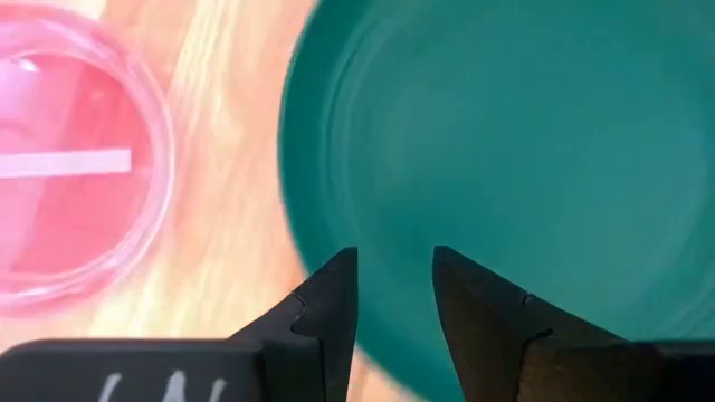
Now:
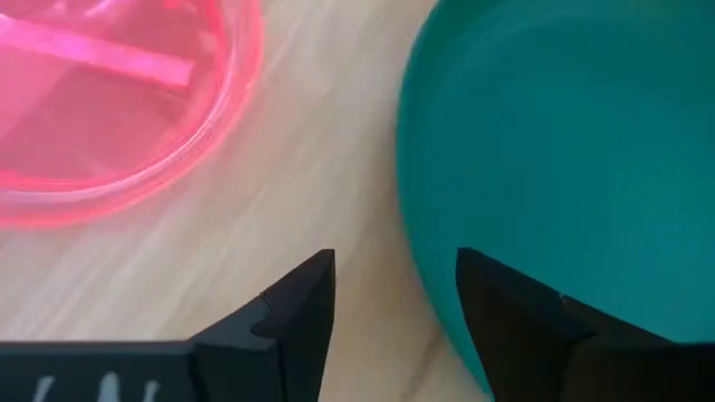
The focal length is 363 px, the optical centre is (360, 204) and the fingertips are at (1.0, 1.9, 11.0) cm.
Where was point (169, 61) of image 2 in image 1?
[111, 152]
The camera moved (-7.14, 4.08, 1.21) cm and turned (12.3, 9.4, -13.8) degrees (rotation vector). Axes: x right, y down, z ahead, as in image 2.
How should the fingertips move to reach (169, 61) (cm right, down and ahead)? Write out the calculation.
In image 1: (111, 152)
Lens distortion: small
With the camera's turn undone = (111, 152) rotated by (-12.3, -9.4, 13.8) degrees = (34, 156)
Parallax in x = 34 - 169 = -135 px
Pixels from centre = 34 - 360 = -326 px
Depth = (focal length × move right - pixels from centre × move ahead) / parallax = (363 × (-7.14) - (-326) × 1.21) / (-135) = (-2591.82 - (-394.46)) / (-135) = -2197.36 / (-135) = 16.3 cm
Right of the camera = (x - centre x) × depth / focal length = (169 - 360) × 16.3 / 363 = -8.6 cm
Down from the camera = (y - centre y) × depth / focal length = (61 - 204) × 16.3 / 363 = -6.4 cm
Offset = (right, down, depth) - fingertips = (-8.6, -6.4, 16.3) - (1.0, 1.9, 11.0) = (-9.6, -8.3, 5.3) cm
Between the fingers? no
